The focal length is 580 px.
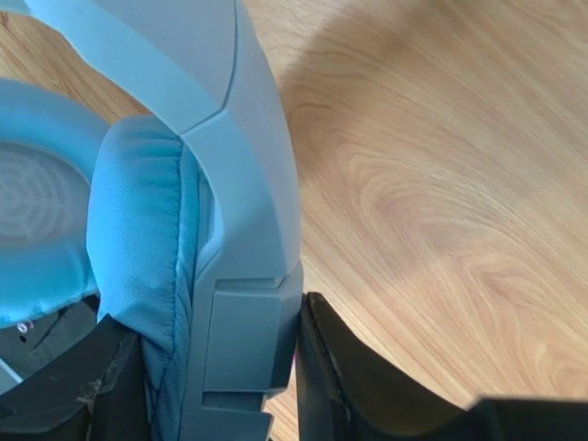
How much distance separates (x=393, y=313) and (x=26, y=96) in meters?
0.181

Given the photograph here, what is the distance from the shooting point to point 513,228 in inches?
9.10

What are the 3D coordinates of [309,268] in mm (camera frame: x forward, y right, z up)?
(275, 6, -23)

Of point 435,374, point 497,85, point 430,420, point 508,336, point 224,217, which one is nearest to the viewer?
point 430,420

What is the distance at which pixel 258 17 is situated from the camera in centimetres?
22.5

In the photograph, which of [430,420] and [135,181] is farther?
[135,181]

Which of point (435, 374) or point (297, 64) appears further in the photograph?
point (435, 374)

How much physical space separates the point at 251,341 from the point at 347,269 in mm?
152

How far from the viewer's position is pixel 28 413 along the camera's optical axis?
0.065 metres

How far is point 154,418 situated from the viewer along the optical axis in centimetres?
12.0

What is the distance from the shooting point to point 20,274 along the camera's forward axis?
0.516 feet

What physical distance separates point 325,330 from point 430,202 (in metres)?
0.142

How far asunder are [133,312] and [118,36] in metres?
0.060

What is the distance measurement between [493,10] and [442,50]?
20mm

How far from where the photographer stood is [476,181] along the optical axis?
0.228m

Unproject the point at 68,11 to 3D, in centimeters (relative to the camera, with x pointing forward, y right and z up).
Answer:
(7.3, -3.0, 2.8)

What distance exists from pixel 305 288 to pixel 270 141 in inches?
7.25

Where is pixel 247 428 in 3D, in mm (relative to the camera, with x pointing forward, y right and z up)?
(125, -10, -46)

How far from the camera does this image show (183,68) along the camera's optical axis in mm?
84

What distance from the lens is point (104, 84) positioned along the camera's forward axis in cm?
26.6

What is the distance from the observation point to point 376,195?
0.802 ft

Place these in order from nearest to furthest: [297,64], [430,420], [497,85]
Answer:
[430,420]
[497,85]
[297,64]

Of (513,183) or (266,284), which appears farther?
(513,183)
